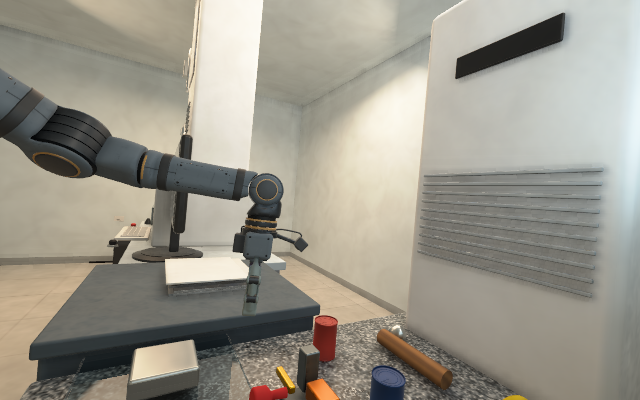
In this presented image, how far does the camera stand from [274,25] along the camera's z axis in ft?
9.616

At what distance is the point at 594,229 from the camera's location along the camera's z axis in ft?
1.935

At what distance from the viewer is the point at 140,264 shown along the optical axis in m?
1.255

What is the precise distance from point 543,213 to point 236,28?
2.251 metres

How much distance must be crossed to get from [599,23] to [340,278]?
366.6 cm

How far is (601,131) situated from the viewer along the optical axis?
592 mm

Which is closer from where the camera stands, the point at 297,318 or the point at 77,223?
the point at 297,318

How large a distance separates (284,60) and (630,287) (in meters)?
3.884

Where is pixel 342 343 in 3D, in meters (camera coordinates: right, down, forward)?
(0.071, 0.450, 0.858)

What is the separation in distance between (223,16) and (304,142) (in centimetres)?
330.2

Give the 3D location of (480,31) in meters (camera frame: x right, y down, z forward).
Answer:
(0.494, -0.519, 0.843)

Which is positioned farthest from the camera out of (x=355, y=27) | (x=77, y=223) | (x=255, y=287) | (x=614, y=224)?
(x=77, y=223)

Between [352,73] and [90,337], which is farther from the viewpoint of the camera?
[352,73]

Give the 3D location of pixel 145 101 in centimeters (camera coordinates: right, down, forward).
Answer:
(-265.9, -150.1, 417.1)

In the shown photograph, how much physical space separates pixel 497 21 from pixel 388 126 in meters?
2.552

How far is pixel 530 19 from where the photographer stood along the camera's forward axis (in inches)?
28.60

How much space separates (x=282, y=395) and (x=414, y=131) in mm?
2943

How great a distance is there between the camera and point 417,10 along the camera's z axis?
252.3 cm

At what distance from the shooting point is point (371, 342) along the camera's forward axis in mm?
880

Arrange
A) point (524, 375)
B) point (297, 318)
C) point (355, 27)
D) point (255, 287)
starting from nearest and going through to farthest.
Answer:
point (255, 287) < point (524, 375) < point (297, 318) < point (355, 27)

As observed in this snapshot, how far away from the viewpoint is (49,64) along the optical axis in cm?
362.4

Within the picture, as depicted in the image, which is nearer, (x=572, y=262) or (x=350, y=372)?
(x=572, y=262)

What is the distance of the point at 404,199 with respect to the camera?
9.860ft
